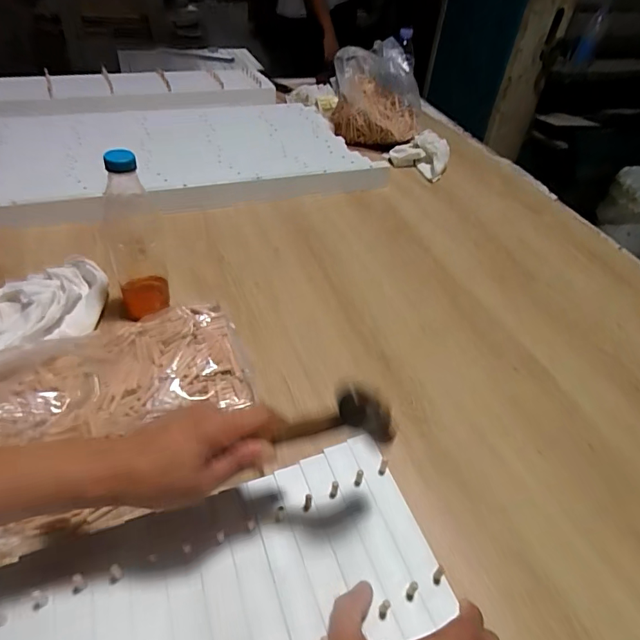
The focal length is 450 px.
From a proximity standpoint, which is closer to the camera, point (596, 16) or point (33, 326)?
point (33, 326)

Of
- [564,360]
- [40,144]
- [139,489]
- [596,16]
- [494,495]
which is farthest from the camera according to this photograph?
[596,16]

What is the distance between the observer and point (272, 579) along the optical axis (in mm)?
348

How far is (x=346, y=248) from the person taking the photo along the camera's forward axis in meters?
0.75

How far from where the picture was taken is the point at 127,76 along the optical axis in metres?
1.13

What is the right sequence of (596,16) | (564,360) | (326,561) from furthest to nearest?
(596,16)
(564,360)
(326,561)

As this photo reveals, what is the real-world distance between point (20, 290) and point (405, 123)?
832mm

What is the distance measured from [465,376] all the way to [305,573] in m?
0.31

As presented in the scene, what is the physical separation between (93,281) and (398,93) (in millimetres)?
774

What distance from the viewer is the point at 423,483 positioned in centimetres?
46.3

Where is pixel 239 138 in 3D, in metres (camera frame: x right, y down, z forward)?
(-0.162, -0.369, 0.917)

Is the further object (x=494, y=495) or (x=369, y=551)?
(x=494, y=495)

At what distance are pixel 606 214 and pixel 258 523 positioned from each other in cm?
223.3

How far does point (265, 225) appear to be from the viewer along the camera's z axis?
0.75 meters

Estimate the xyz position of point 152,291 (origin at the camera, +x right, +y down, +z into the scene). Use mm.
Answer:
(-222, -37, 600)

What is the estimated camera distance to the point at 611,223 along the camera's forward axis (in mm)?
2045

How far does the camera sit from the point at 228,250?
70.7cm

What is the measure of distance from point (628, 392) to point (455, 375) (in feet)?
0.72

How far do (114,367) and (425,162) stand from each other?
74.0 cm

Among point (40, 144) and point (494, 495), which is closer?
point (494, 495)

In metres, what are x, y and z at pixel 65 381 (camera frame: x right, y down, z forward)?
(-0.292, 0.071, 0.520)

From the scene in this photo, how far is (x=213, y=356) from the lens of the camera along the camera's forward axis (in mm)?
558

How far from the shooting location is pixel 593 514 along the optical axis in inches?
17.73
